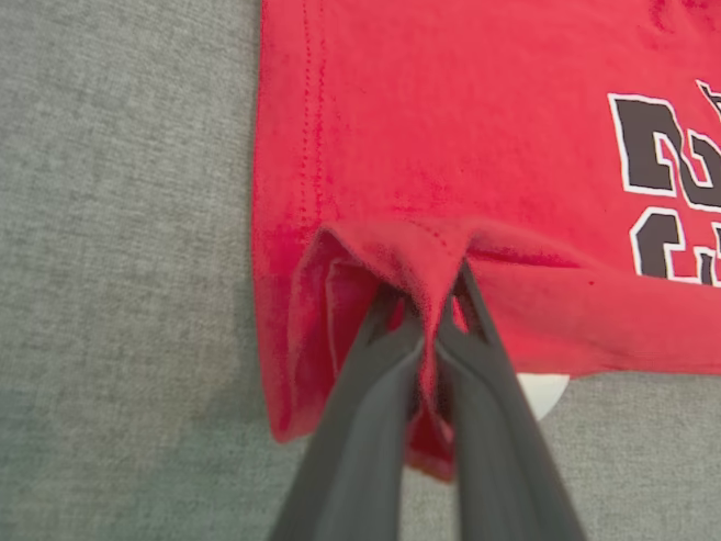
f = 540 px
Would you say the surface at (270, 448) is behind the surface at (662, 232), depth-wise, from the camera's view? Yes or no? No
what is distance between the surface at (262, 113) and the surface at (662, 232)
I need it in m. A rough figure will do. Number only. 0.16
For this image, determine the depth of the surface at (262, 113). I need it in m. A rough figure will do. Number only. 0.14
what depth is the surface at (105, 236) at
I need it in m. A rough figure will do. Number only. 0.12
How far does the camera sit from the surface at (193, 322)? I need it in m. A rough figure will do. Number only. 0.12
